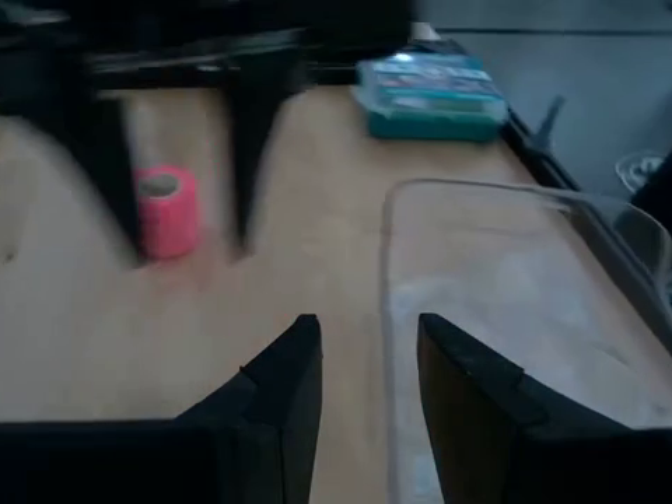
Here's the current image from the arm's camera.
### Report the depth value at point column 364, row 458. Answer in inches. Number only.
10

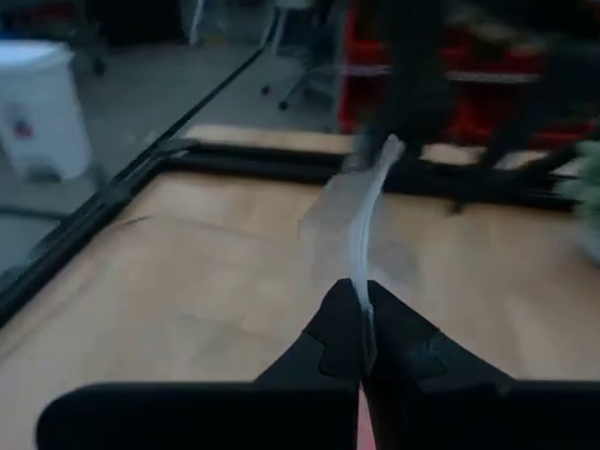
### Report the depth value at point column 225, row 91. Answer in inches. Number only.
126

